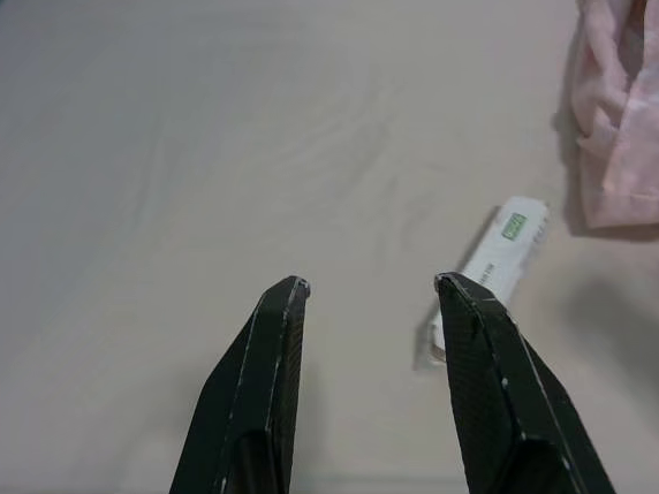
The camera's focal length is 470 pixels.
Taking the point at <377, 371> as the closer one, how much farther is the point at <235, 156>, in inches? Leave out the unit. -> 6.0
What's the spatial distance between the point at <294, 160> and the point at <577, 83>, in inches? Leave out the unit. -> 11.3
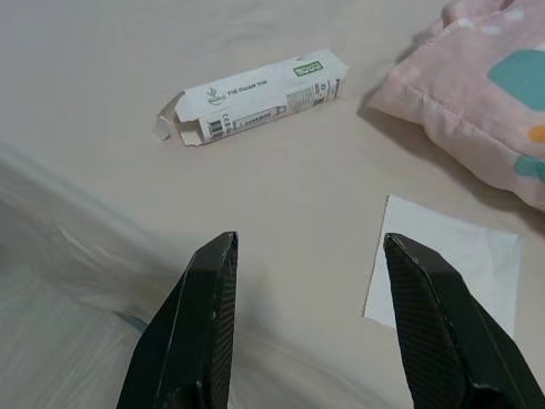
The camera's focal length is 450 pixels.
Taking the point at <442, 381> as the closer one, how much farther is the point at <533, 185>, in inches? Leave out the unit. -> 9.4
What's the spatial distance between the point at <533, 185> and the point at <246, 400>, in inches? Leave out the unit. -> 11.0
